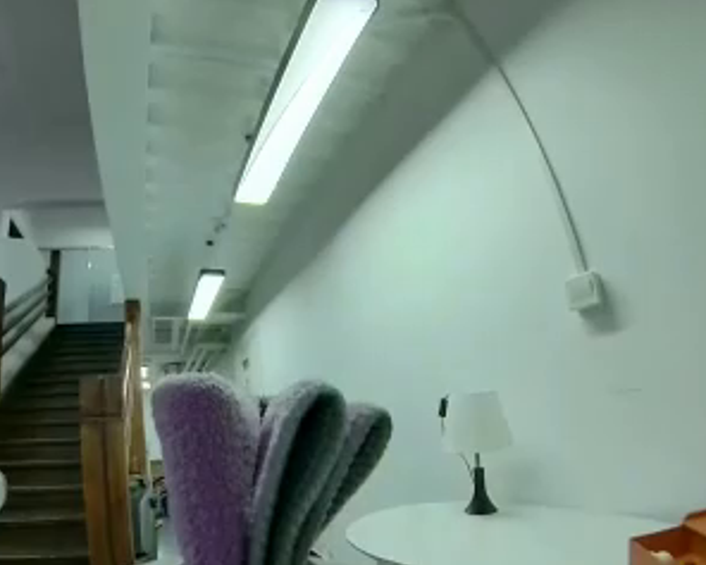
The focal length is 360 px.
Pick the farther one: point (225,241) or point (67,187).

Point (67,187)

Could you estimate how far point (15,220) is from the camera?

3.89 metres

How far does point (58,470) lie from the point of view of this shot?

1.65 metres

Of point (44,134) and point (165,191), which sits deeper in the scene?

Point (44,134)

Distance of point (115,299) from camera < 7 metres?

Yep

